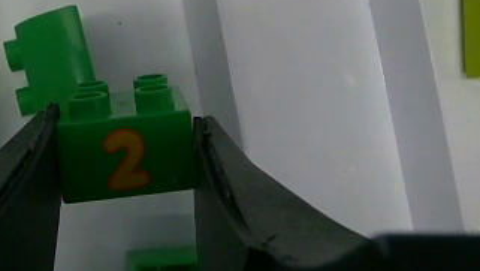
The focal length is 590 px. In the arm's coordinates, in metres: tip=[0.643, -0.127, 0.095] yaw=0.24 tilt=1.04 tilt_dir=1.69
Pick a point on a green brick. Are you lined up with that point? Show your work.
Green brick: at (127, 168)
Spot straight below the gripper: (130, 124)
Gap right in the picture ≈ -0.003 m
Gap up in the picture ≈ -0.011 m
Picture right, in the arm's axes = (cos(yaw), sin(yaw)) = (cos(0.24), sin(0.24)) = (0.971, 0.238)
Picture up, in the arm's axes = (-sin(yaw), cos(yaw)) = (-0.238, 0.971)
Move = gap right * picture right + gap up * picture up = -0.003 * (0.971, 0.238) + (-0.011) * (-0.238, 0.971) = (0.000, -0.011) m
Goal = tip + move = (0.643, -0.127) + (0.000, -0.011) = (0.643, -0.138) m
Length of the move = sqrt(0.000^2 + (-0.011)^2) = 0.011 m
Lined up (within 0.02 m)? 0.011 < 0.02, so yes
